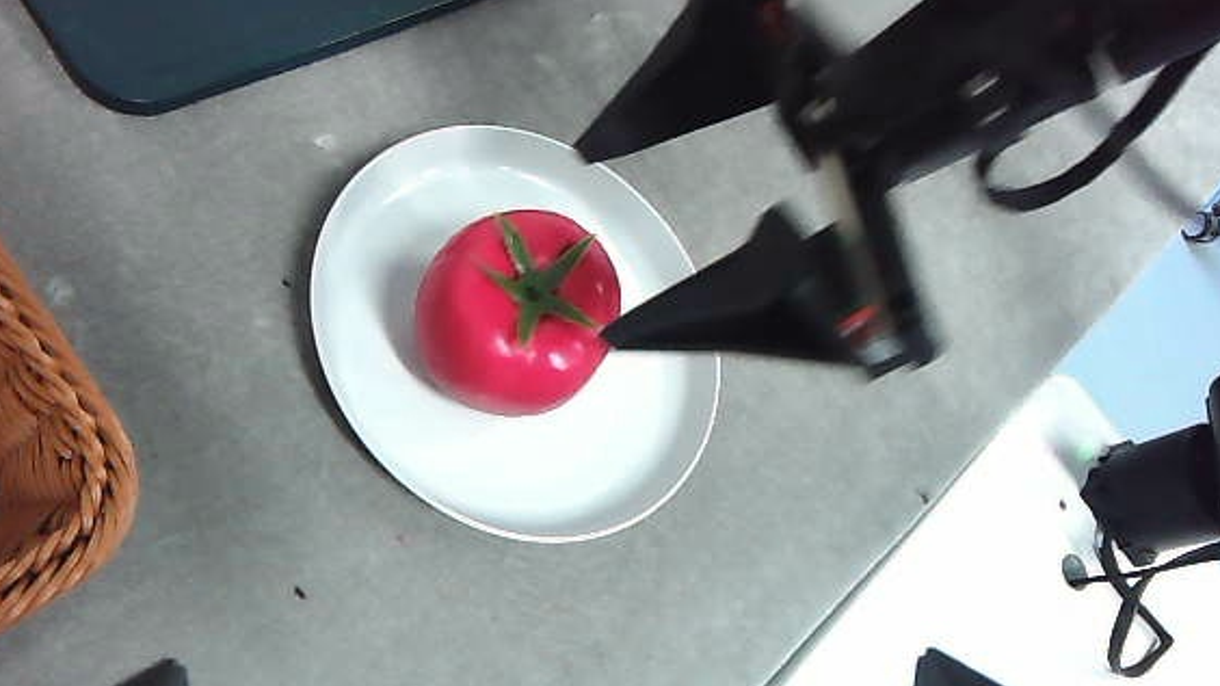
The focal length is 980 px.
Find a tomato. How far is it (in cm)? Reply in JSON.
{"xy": [518, 304], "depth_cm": 35.9}
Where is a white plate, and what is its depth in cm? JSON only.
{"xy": [578, 470], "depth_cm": 41.9}
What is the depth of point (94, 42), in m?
0.38
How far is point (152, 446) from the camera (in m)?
0.35
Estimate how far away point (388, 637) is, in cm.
36.8
